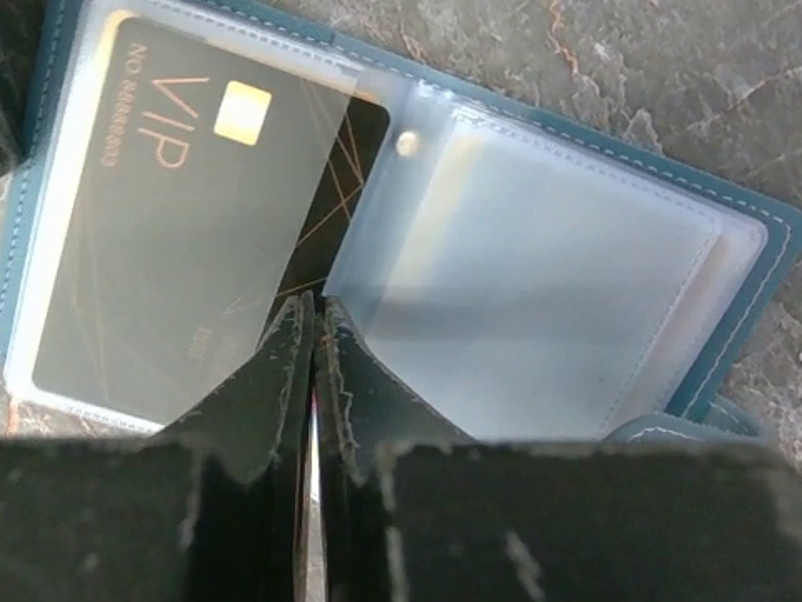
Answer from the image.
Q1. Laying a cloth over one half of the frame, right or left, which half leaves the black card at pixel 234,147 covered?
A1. left

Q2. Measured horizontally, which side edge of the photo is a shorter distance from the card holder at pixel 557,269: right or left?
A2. right

